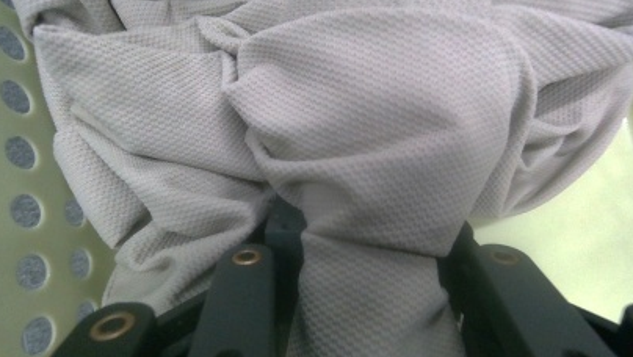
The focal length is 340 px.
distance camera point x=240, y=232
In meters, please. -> 0.089 m.
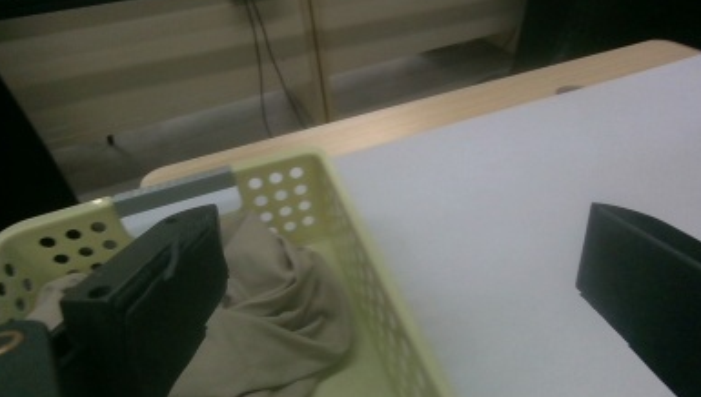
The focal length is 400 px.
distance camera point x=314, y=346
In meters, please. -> 0.229 m.
